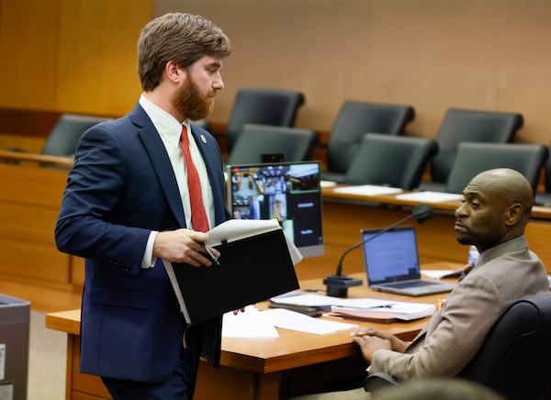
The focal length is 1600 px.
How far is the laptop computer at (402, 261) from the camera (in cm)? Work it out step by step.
Edges: (367, 284), (453, 284)
Real size ≈ 32.1 cm
Size in pixels = 453 - 367 = 86 px
Depth = focal length * real size / size in pixels = 1600 * 32.1 / 86 = 597.2 cm
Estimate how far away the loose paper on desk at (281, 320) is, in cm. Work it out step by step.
Edges: (222, 325), (355, 325)
Real size ≈ 39.0 cm
Size in pixels = 355 - 222 = 133 px
Depth = focal length * real size / size in pixels = 1600 * 39.0 / 133 = 469.2 cm
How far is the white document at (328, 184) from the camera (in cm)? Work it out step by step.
Edges: (320, 183), (336, 184)
Real size ≈ 8.9 cm
Size in pixels = sqrt((336 - 320)^2 + (184 - 183)^2) = 16 px
Depth = focal length * real size / size in pixels = 1600 * 8.9 / 16 = 890.0 cm
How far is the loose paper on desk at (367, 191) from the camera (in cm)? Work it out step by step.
Edges: (333, 190), (402, 190)
Real size ≈ 36.5 cm
Size in pixels = 402 - 333 = 69 px
Depth = focal length * real size / size in pixels = 1600 * 36.5 / 69 = 846.4 cm
